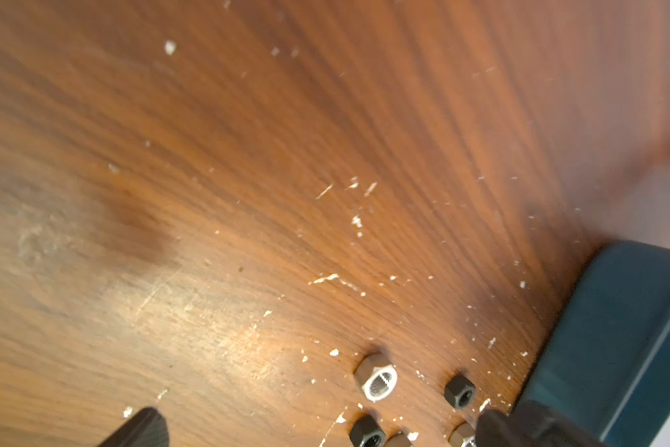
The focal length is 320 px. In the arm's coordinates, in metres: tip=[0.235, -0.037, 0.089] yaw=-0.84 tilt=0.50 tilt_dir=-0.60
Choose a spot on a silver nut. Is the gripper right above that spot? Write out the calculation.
Silver nut: at (464, 434)
Going straight down, the gripper lands at: (248, 299)
Offset right in the picture ≈ 0.176 m
Offset up in the picture ≈ -0.170 m
Picture right, in the arm's axes = (cos(yaw), sin(yaw)) = (cos(-0.84), sin(-0.84)) = (0.667, -0.745)
Picture up, in the arm's axes = (-sin(yaw), cos(yaw)) = (0.745, 0.667)
Move = offset right × picture right + offset up × picture up = 0.176 × (0.667, -0.745) + (-0.170) × (0.745, 0.667) = (-0.009, -0.245) m
New position = tip + move = (0.235, -0.037) + (-0.009, -0.245) = (0.226, -0.282) m
Length of the move = √((-0.009)² + (-0.245)²) = 0.245 m
Lined up (within 0.02 m)? 0.245 ≥ 0.02, so no
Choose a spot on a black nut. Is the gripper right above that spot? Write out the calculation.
Black nut: at (368, 436)
Going straight down, the gripper lands at: (248, 299)
Offset right in the picture ≈ 0.070 m
Offset up in the picture ≈ -0.111 m
Picture right, in the arm's axes = (cos(yaw), sin(yaw)) = (cos(-0.84), sin(-0.84)) = (0.667, -0.745)
Picture up, in the arm's axes = (-sin(yaw), cos(yaw)) = (0.745, 0.667)
Move = offset right × picture right + offset up × picture up = 0.070 × (0.667, -0.745) + (-0.111) × (0.745, 0.667) = (-0.036, -0.126) m
New position = tip + move = (0.235, -0.037) + (-0.036, -0.126) = (0.199, -0.163) m
Length of the move = √((-0.036)² + (-0.126)²) = 0.131 m
Lined up (within 0.02 m)? 0.131 ≥ 0.02, so no
